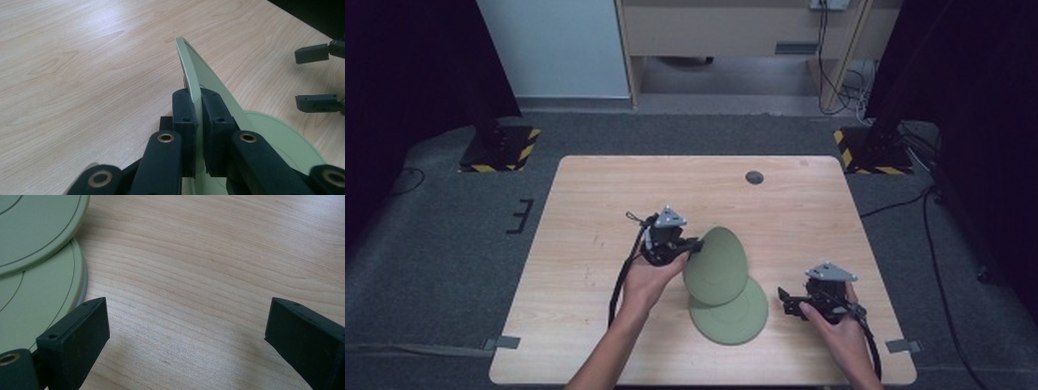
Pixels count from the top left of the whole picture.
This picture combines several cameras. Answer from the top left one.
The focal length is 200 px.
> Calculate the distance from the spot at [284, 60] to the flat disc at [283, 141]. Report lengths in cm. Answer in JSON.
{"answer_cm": 15.2}
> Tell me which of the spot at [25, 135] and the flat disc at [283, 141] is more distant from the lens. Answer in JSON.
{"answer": "flat disc at [283, 141]"}
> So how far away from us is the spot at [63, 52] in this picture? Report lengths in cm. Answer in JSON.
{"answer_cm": 25.1}
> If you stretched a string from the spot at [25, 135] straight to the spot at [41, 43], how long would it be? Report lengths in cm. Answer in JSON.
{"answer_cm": 12.6}
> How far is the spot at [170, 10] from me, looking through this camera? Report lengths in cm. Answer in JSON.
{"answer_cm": 34.2}
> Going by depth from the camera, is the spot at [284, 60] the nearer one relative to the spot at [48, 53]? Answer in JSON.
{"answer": false}
